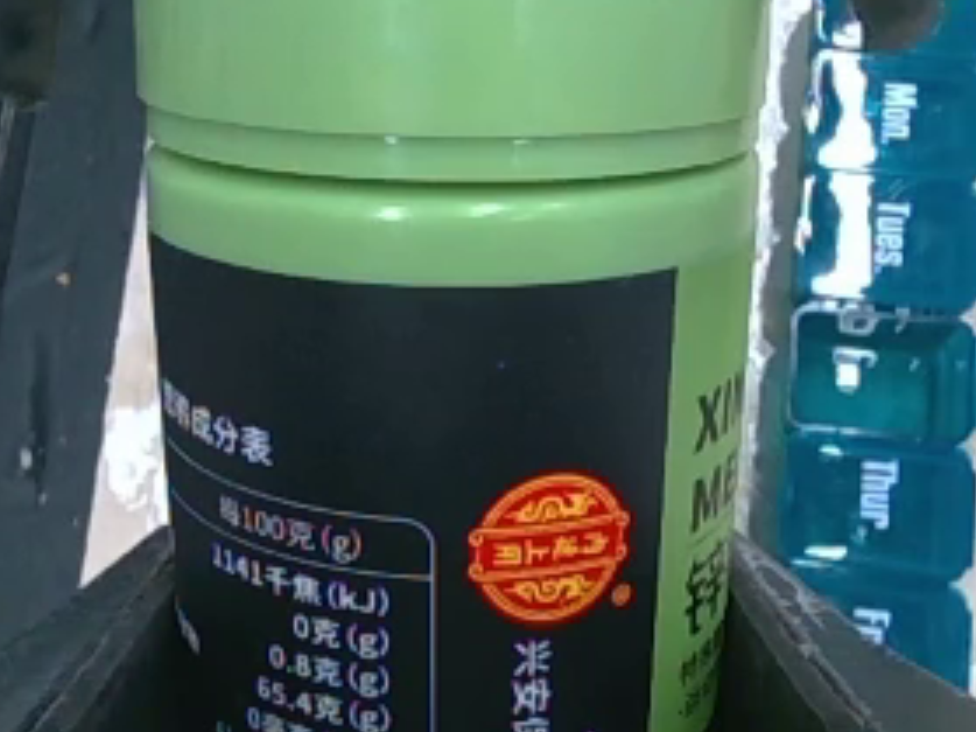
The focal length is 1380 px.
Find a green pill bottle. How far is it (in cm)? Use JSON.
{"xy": [453, 187], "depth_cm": 9.2}
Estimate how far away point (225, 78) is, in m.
0.09
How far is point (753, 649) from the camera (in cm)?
11.6
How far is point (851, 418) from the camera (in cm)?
28.9
